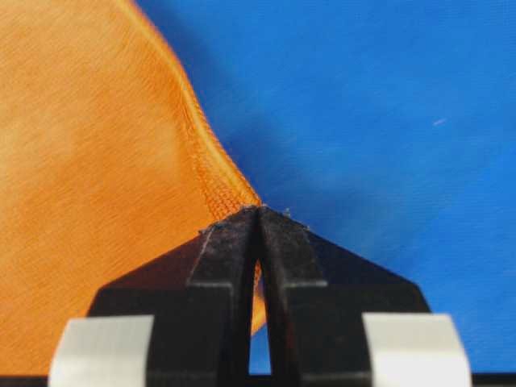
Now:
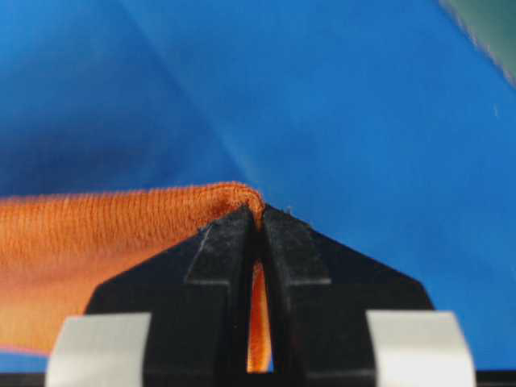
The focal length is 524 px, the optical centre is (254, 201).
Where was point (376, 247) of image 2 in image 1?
[264, 110]
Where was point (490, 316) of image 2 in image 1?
[420, 173]
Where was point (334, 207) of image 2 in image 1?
[205, 69]
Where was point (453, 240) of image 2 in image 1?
[362, 85]
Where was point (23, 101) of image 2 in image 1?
out of view
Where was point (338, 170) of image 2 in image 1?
[204, 22]
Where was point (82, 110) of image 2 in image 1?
out of view
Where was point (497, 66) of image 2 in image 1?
out of view
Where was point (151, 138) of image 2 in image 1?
out of view
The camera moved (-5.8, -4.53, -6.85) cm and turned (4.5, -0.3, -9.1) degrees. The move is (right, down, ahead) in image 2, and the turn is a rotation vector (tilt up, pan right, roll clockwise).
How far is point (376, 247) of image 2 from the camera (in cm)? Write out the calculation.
Match in image 1: (264, 110)
Lens distortion: small
With the camera's turn undone = (264, 110) rotated by (-4.5, 0.3, 9.1) degrees = (278, 155)
Shift in x = 278 - 376 = -98 px
Pixels from centre = 278 - 254 = 24 px
Depth = (focal length × move right - pixels from centre × move ahead) / shift = (524 × (-5.8) - 24 × (-6.85)) / (-98) = (-3039.2 - (-164.4)) / (-98) = -2874.8 / (-98) = 29.3 cm
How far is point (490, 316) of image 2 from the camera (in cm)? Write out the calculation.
Match in image 1: (420, 173)
Lens distortion: small
With the camera's turn undone = (420, 173) rotated by (-4.5, 0.3, 9.1) degrees = (422, 241)
Shift in y = 241 - 316 = -75 px
Pixels from centre = 241 - 201 = 40 px
Depth = (focal length × move down - pixels from centre × move ahead) / shift = (524 × (-4.53) - 40 × (-6.85)) / (-75) = (-2373.72 - (-274)) / (-75) = -2099.72 / (-75) = 28.0 cm
